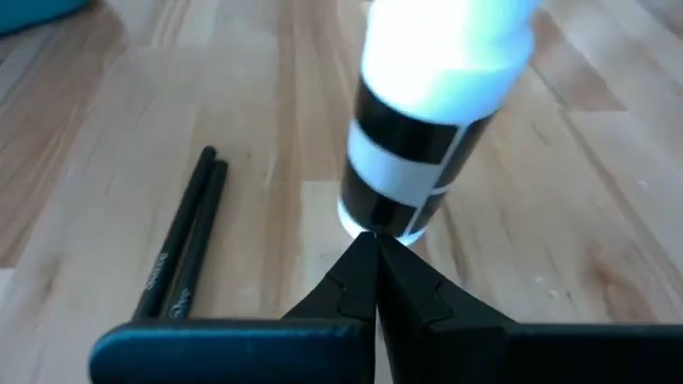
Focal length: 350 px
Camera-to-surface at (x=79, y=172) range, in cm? 12.7 cm.
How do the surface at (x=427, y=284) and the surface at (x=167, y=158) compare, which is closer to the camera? The surface at (x=427, y=284).
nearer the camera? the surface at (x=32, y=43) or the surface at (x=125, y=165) The surface at (x=125, y=165).
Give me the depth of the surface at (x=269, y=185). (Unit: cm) 13.2 cm.
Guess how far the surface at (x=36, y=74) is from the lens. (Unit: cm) 15.3 cm.
